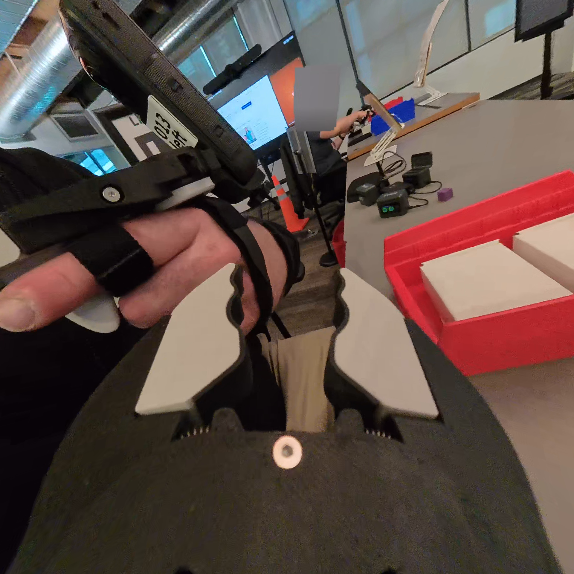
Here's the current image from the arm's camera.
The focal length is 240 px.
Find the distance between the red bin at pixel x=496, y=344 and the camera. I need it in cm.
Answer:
23.5 centimetres
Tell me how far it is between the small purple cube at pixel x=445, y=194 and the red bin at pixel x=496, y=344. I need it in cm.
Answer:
53.3 centimetres
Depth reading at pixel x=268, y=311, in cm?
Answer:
16.4 centimetres
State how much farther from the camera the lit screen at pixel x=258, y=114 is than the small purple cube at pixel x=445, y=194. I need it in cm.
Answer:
262.4 centimetres
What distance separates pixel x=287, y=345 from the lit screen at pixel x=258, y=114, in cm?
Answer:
372.7 centimetres
